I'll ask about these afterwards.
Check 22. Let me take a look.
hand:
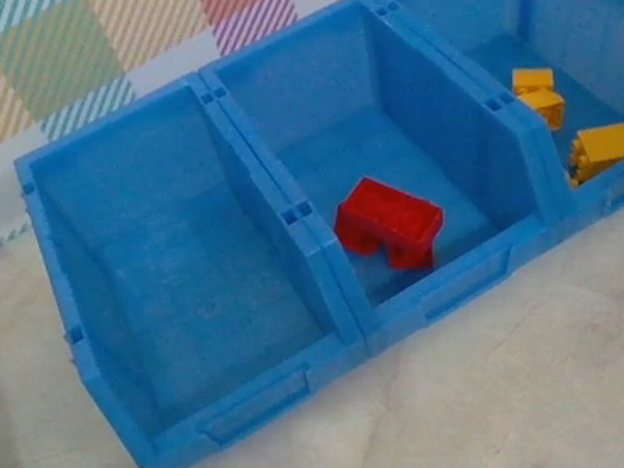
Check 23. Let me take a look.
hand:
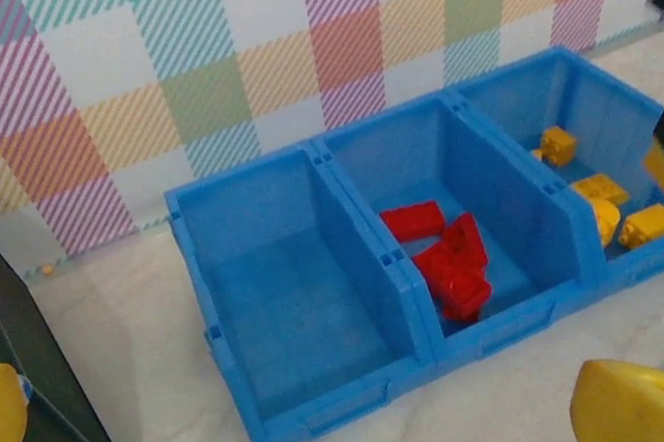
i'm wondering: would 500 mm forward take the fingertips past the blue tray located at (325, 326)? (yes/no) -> Yes.
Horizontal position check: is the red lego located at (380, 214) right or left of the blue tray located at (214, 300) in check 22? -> right
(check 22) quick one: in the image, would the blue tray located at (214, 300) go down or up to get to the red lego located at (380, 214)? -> up
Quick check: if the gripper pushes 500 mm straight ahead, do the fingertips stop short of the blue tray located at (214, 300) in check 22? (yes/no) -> No.
